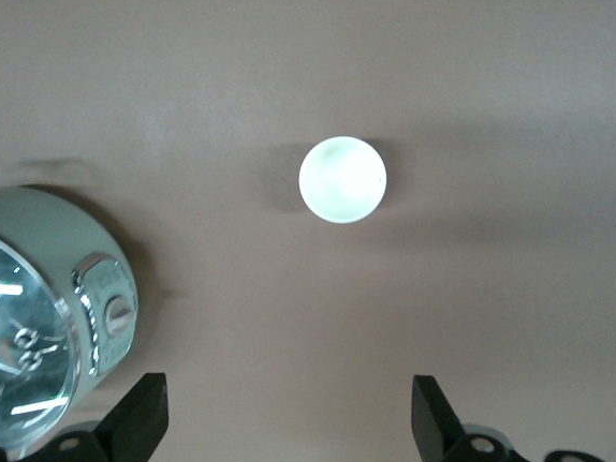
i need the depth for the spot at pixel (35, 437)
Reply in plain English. Estimated at 40.2 cm.
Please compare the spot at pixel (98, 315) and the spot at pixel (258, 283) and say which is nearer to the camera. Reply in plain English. The closer one is the spot at pixel (98, 315).
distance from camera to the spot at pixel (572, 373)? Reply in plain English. Its depth is about 49.4 cm.
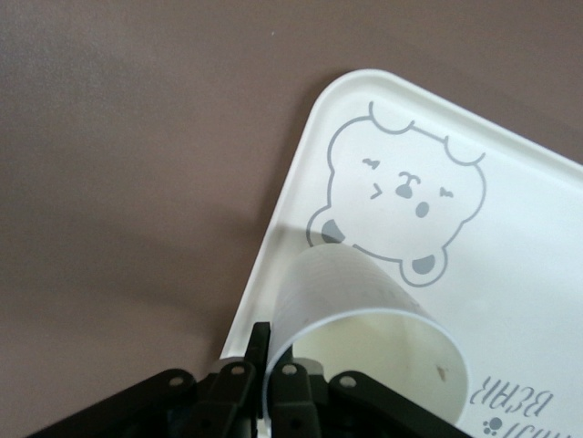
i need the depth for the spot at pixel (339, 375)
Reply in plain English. Estimated at 11.4 cm.
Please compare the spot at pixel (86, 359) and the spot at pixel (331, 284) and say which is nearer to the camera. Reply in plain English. The closer one is the spot at pixel (331, 284).
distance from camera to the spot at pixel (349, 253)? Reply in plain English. Its depth is about 18.7 cm.
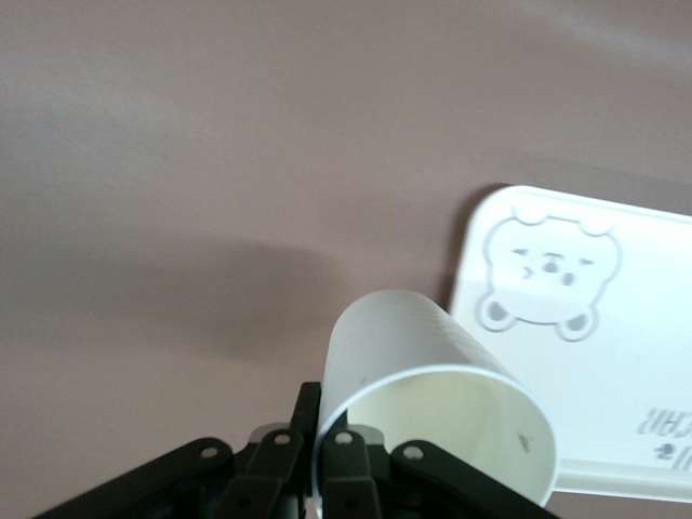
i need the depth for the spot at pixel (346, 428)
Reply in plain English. Estimated at 12.6 cm.
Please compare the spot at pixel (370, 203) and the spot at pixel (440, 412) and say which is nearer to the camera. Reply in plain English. The closer one is the spot at pixel (440, 412).
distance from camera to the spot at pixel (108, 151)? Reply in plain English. Its depth is about 25.5 cm.
